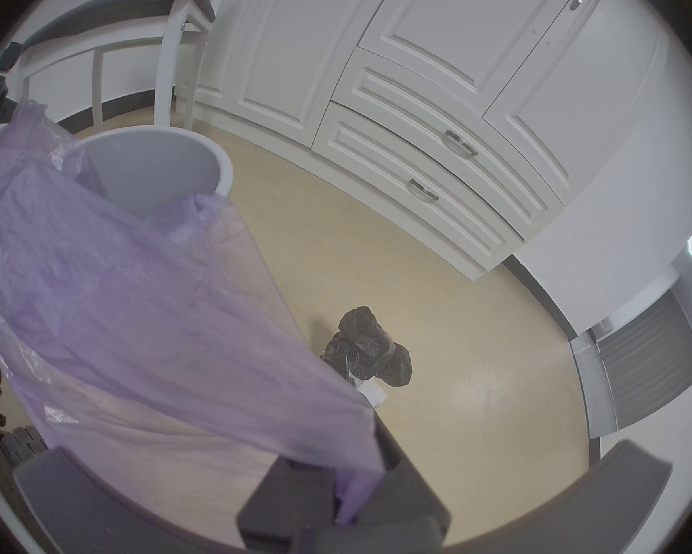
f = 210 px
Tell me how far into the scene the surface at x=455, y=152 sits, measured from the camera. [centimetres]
49.9 centimetres.
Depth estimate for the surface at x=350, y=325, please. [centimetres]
22.1 centimetres.
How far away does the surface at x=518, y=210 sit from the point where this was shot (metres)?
0.525 metres.
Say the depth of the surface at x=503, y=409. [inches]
17.3 inches.
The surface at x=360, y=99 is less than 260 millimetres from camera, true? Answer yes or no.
No.
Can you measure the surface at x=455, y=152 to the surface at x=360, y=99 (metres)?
0.314 metres.
